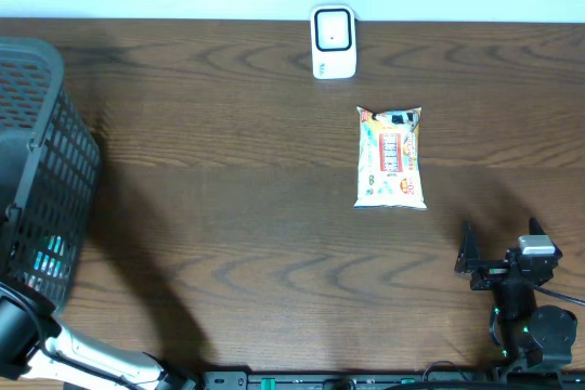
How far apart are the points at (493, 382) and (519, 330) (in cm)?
9.4
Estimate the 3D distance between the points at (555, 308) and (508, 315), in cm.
8.5
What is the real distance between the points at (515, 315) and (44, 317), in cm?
57.6
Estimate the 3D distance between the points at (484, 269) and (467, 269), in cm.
3.0
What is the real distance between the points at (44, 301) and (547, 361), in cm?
57.0
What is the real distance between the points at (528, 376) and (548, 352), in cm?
8.7
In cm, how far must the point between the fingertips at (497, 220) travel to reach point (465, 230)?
5.5
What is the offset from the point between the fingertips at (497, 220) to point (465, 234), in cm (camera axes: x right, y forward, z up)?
-5.1, -0.4, -2.1
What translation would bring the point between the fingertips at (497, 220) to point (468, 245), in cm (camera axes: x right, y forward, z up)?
-5.9, -4.3, -3.4
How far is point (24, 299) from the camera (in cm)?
48.8
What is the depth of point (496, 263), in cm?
69.8
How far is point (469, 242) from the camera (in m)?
0.72
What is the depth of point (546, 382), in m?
0.64
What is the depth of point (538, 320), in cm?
59.9
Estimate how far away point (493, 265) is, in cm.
69.6
